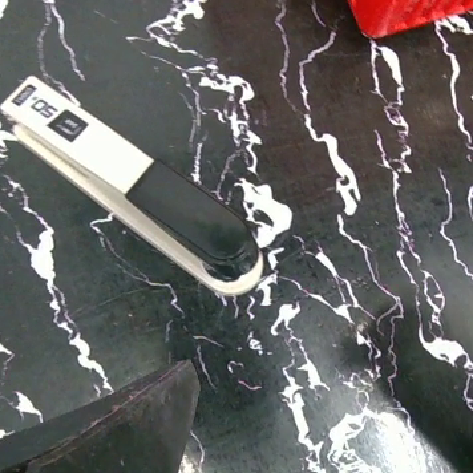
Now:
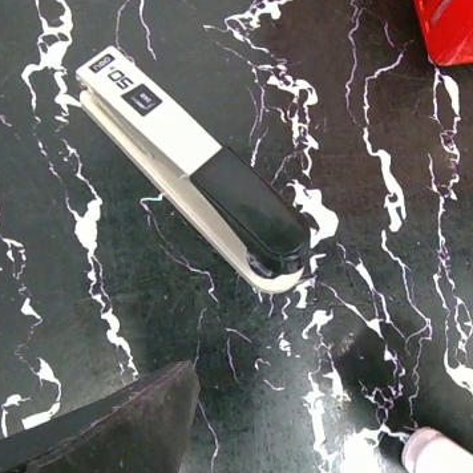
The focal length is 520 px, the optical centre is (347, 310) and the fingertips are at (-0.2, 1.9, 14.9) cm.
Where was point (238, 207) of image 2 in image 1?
[176, 218]
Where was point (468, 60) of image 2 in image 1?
[401, 27]
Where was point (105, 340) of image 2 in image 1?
[78, 366]
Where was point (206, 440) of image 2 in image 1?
[191, 448]
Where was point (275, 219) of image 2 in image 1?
[214, 225]
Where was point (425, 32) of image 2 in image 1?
[352, 5]
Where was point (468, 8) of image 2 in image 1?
out of view
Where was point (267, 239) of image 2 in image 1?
[209, 246]
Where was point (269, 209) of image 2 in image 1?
[207, 215]
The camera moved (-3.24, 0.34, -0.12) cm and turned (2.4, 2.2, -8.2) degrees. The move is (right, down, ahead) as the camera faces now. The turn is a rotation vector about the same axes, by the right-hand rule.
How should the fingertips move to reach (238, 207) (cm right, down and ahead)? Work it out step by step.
In image 1: (176, 218)
Lens distortion: small
Without the rotation = (176, 218) rotated by (-2.4, -2.2, 8.2) degrees = (169, 214)
Shift in x = 169 − 238 = -69 px
Pixels from centre = 169 − 347 = -178 px
Depth = (focal length × move right − pixels from centre × move ahead) ÷ shift = (520 × (-3.24) − (-178) × (-0.12)) ÷ (-69) = (-1684.8 − 21.36) ÷ (-69) = -1706.16 ÷ (-69) = 24.7 cm
Right of the camera = (x − centre x) × depth ÷ focal length = (238 − 347) × 24.7 ÷ 520 = -5.2 cm
Down from the camera = (y − centre y) × depth ÷ focal length = (207 − 310) × 24.7 ÷ 520 = -4.9 cm
Offset = (right, down, depth) − fingertips = (-5.2, -4.9, 24.7) − (-0.2, 1.9, 14.9) = (-5.0, -6.8, 9.8) cm
Would closing now pinch that exact spot? no
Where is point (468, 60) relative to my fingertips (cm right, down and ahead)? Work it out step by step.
In image 1: (401, 27)
Lens distortion: small
Without the rotation = (401, 27) rotated by (-2.4, -2.2, 8.2) degrees = (417, 65)
Shift in x = 417 − 468 = -51 px
Pixels from centre = 417 − 347 = 70 px
Depth = (focal length × move right − pixels from centre × move ahead) ÷ shift = (520 × (-3.24) − 70 × (-0.12)) ÷ (-51) = (-1684.8 − (-8.4)) ÷ (-51) = -1676.4 ÷ (-51) = 32.9 cm
Right of the camera ≈ 7.7 cm
Down from the camera ≈ -16.0 cm
Offset = (right, down, depth) − fingertips = (7.7, -16.0, 32.9) − (-0.2, 1.9, 14.9) = (7.9, -17.9, 18.0) cm
Would closing now pinch that exact spot? no
